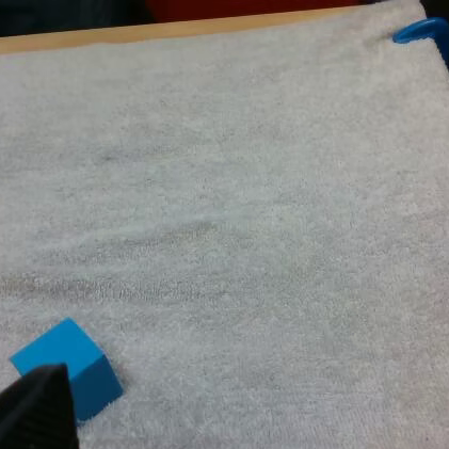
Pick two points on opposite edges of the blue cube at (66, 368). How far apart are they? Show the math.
Physical size ≈ 5.2 cm
Edges: (41, 336), (99, 411)
Apparent size = sqrt((99 - 41)^2 + (411 - 336)^2) = 95 px
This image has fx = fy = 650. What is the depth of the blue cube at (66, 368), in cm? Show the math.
Depth = focal length * physical size / apparent size = 650 * 5.2 / 95 = 35.6 cm
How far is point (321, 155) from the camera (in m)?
0.498
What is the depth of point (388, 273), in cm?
41.1
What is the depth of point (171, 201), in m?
0.480
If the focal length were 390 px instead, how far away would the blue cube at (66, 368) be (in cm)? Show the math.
Depth = focal length * physical size / apparent size = 390 * 5.2 / 95 = 21.3 cm
